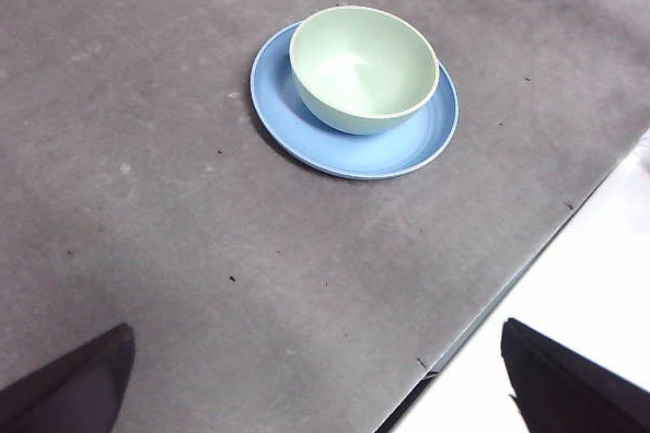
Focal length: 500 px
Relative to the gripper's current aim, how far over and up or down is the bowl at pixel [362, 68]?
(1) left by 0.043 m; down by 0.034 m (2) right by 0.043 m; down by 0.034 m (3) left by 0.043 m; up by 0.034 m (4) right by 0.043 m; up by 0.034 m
4
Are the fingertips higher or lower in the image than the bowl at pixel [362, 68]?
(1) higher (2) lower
2
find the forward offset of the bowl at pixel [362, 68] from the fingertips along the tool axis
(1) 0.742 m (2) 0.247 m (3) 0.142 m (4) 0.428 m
4
